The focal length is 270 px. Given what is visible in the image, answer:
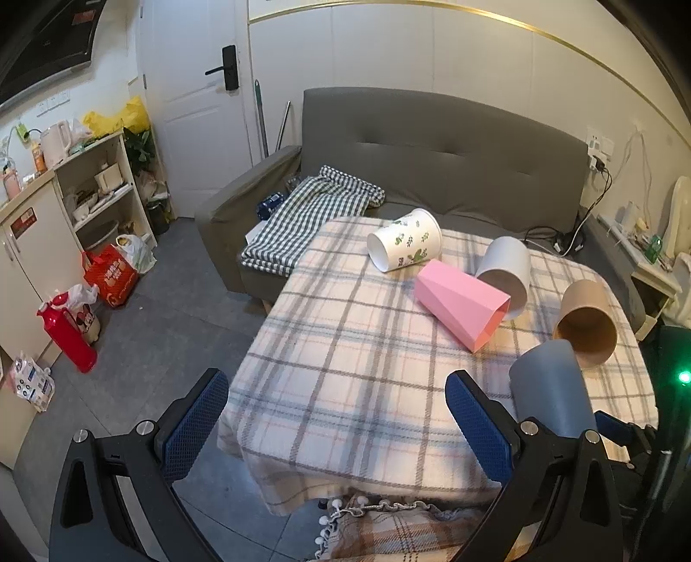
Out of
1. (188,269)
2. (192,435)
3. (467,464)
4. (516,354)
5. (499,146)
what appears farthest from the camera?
(188,269)

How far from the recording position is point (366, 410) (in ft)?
0.692

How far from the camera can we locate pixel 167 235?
152.1 cm

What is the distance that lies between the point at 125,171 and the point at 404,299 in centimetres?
167.5

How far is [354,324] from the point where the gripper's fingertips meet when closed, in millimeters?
153

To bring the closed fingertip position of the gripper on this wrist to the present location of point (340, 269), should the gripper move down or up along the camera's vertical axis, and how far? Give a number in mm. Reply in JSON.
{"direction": "up", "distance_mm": 70}

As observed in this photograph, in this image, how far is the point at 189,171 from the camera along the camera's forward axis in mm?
1375

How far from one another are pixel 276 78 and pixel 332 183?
60.1 cm

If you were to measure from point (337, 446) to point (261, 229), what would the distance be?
2.284 ft

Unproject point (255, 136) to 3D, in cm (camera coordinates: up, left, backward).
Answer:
(79.4, 40.3, -111.2)

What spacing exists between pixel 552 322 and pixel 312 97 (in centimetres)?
106.0

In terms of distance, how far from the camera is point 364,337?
0.269 m

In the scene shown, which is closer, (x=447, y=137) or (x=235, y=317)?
(x=447, y=137)

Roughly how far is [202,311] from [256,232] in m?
0.452

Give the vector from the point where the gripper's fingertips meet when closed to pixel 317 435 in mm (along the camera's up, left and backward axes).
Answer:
(-79, 15, -65)

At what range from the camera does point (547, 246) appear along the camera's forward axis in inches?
29.61

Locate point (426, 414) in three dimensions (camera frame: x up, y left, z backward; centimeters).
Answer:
(-10.2, -7.9, -20.5)

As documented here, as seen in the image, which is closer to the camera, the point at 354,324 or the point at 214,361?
the point at 354,324

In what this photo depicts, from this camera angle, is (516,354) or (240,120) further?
(240,120)

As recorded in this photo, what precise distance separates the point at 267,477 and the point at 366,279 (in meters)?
0.255

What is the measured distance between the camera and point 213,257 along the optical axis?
0.784 m

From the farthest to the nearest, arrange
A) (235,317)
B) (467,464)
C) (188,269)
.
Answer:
(188,269)
(235,317)
(467,464)

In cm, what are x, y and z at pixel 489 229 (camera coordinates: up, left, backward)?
(24.2, -55.6, -82.9)

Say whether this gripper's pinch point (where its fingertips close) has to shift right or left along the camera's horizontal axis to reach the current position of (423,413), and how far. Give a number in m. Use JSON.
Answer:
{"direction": "right", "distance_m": 0.076}

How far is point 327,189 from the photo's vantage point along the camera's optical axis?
880 millimetres

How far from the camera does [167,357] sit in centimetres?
84.6

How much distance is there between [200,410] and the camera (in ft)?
0.262
